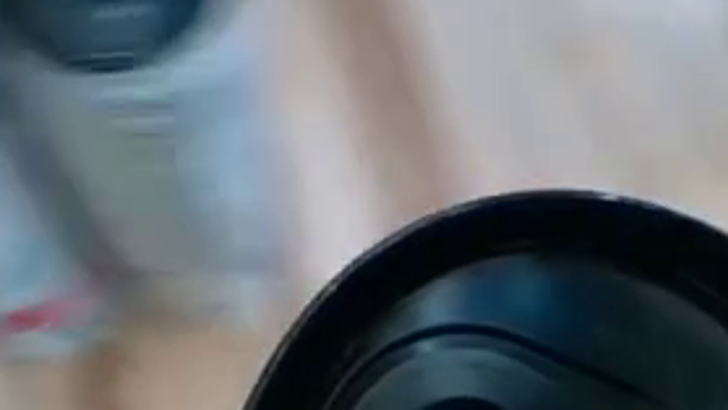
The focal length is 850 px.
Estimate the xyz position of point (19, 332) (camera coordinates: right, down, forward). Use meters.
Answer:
(-0.111, 0.042, 0.281)

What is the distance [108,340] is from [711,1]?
12.42 inches

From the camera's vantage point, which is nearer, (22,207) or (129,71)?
(129,71)

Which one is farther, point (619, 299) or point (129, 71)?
point (129, 71)

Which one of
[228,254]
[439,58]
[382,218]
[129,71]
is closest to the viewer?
[129,71]

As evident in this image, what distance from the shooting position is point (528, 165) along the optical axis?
358 millimetres

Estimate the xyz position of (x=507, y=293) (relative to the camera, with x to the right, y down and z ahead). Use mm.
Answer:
(14, 9, 82)

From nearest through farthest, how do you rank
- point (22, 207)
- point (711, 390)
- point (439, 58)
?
1. point (711, 390)
2. point (22, 207)
3. point (439, 58)

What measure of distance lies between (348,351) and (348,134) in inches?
11.19

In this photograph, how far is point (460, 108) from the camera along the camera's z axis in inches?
14.58

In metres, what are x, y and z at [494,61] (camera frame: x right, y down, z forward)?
(0.060, -0.064, 0.383)

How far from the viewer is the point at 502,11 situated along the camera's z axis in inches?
15.60

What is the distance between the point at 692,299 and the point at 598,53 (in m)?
0.327

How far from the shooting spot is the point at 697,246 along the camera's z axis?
0.259 feet

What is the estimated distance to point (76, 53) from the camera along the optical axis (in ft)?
0.614

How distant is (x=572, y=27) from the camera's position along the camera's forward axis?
395 millimetres

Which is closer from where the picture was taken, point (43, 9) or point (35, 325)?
point (43, 9)

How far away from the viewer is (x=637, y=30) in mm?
396

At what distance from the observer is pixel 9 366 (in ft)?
1.011

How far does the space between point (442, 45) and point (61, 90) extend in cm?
22.6

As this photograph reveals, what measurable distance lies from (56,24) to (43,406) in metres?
0.164

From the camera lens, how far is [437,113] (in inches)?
14.50
